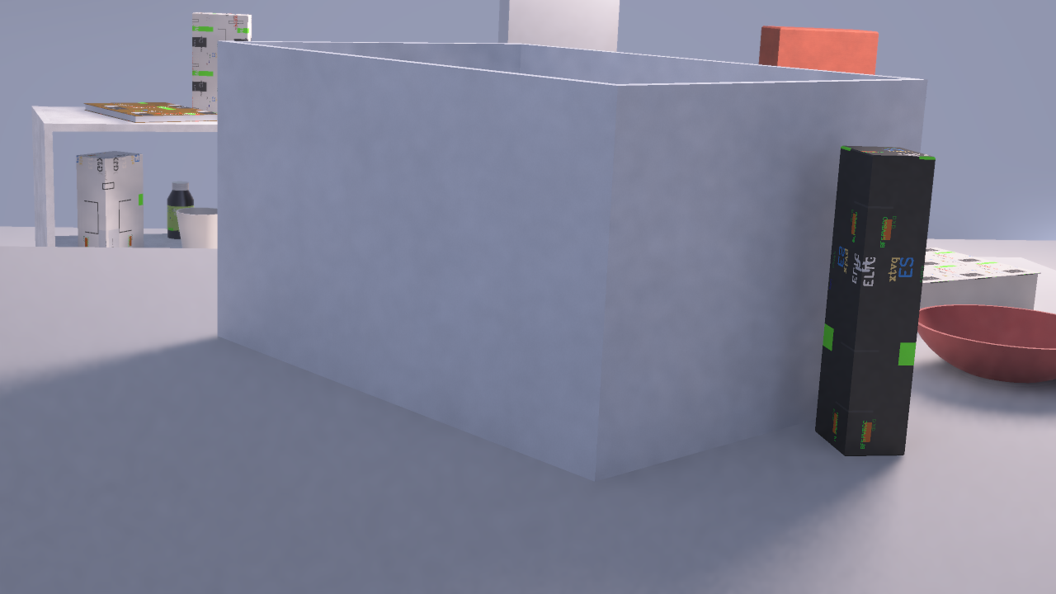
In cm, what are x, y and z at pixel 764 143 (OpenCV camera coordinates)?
(14.0, -9.1, 85.7)

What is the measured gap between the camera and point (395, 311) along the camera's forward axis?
3.038 ft

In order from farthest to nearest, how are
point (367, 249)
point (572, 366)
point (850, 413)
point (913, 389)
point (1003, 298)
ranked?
point (1003, 298) > point (913, 389) > point (367, 249) > point (850, 413) > point (572, 366)

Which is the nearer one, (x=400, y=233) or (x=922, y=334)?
(x=400, y=233)

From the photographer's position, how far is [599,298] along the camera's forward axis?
790mm

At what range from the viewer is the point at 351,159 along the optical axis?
943 millimetres

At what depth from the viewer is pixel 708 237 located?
32.95 inches

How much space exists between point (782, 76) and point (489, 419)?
1.162 ft

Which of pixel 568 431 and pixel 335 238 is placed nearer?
pixel 568 431

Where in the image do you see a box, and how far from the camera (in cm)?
(874, 299), 85.4 cm

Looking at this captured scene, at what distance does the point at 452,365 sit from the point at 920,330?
390mm

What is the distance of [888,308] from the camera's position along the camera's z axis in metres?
0.857

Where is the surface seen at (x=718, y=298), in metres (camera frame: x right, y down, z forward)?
(0.113, 0.001, 0.854)

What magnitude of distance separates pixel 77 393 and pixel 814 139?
49.4 centimetres

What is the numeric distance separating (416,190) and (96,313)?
37.8 centimetres

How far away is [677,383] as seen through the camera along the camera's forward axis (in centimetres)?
84.3

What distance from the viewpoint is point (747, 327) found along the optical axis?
0.879 metres

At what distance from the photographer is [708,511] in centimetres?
77.1
